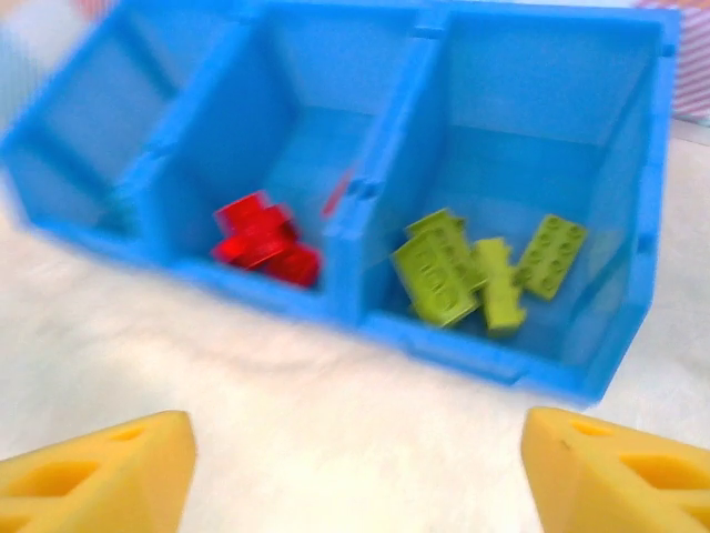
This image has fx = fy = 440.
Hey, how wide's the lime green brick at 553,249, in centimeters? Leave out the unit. 3.3
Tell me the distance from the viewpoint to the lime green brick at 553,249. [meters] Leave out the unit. 0.319
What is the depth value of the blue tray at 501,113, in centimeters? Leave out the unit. 36.7
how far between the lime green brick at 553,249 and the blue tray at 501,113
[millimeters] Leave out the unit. 128
